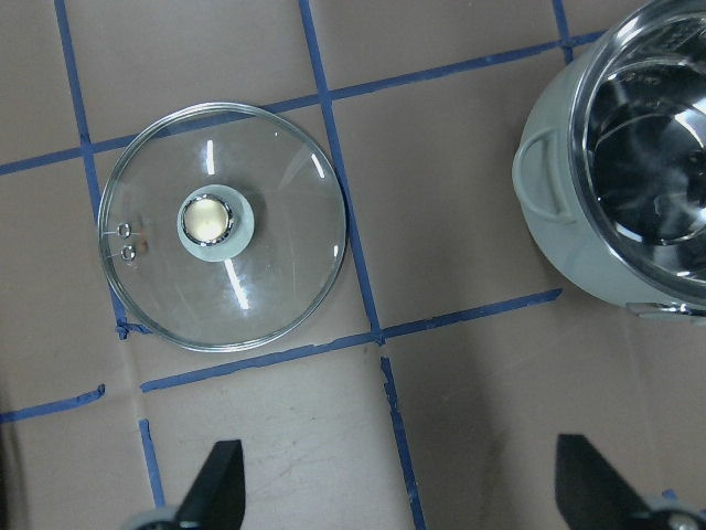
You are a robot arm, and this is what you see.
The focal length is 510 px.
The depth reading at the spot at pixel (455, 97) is 50 cm.
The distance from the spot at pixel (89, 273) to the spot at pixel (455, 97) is 40 cm.
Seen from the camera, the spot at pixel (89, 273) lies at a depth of 50 cm.
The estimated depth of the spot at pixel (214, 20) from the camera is 51 cm.
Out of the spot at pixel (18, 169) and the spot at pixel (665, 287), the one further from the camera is the spot at pixel (18, 169).
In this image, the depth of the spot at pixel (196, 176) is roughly 50 cm.
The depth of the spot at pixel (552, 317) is 49 cm.
